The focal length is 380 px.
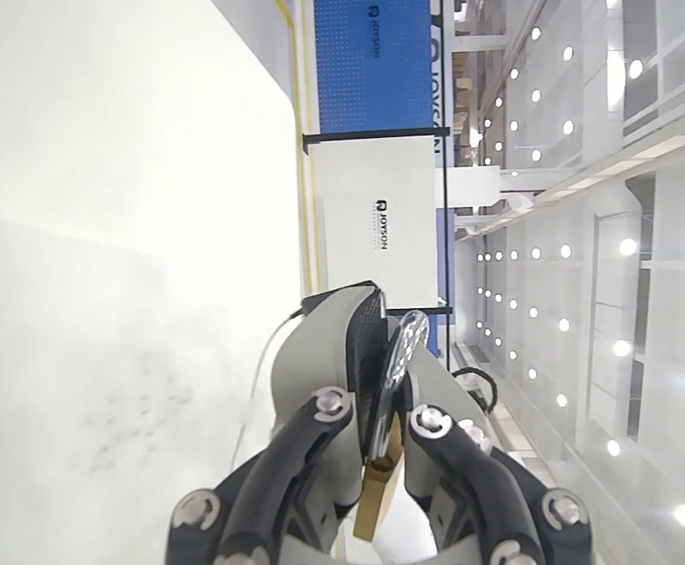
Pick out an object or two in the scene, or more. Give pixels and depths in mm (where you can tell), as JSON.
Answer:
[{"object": "table", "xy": [59, 227], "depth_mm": 214}, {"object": "lock", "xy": [375, 496]}, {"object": "silver shackle", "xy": [404, 352]}]

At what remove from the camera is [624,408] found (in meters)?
6.553

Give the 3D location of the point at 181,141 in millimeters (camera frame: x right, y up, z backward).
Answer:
(-129, 113, -328)

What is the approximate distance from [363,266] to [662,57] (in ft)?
23.579

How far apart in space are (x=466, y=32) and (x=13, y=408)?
11.489m

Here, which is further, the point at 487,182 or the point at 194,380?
the point at 487,182

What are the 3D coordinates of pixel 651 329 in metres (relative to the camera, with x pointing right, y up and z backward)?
(5.805, -0.832, -6.236)

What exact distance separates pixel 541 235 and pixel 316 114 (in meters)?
7.690

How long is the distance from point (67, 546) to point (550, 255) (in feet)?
32.367

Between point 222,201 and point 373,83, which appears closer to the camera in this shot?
point 222,201

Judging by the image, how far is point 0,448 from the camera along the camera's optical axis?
172 mm

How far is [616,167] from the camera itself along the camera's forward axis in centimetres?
681.3

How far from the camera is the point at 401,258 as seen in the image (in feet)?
10.136

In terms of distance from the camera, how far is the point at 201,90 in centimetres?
36.0

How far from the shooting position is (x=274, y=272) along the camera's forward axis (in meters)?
0.537

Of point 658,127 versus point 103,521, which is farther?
point 658,127

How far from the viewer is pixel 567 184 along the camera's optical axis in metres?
7.594

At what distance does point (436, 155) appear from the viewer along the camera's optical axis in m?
2.971
